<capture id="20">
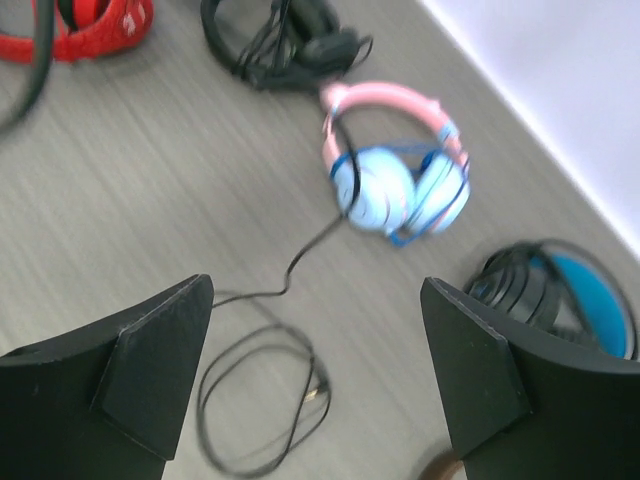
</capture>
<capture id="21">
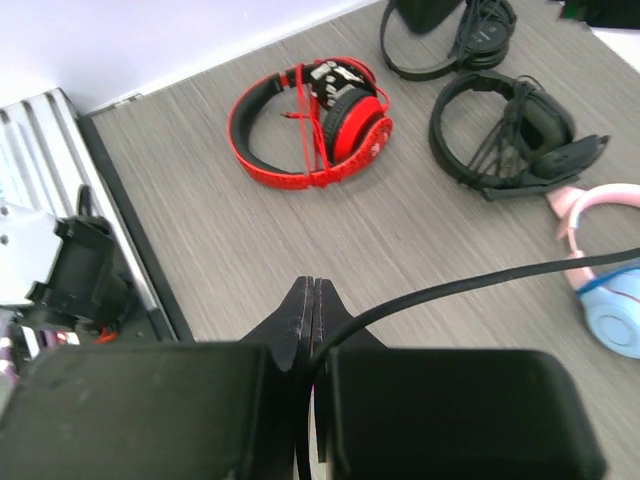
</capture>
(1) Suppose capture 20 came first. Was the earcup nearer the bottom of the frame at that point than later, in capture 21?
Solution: yes
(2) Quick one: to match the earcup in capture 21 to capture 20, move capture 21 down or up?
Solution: down
